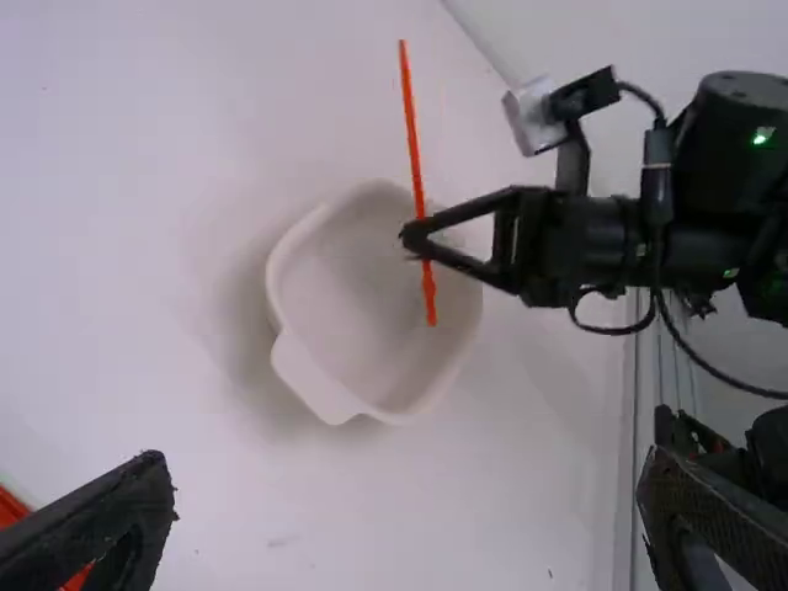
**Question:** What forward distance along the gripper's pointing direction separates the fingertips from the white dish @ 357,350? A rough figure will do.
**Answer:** 22 cm.

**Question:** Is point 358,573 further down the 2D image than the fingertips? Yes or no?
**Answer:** Yes.

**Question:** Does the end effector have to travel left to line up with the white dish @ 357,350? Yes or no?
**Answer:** Yes.

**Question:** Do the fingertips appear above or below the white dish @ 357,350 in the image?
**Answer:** Below.

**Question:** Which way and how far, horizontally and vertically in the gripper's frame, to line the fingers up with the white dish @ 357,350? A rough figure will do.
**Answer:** Left 3 cm and down 11 cm.

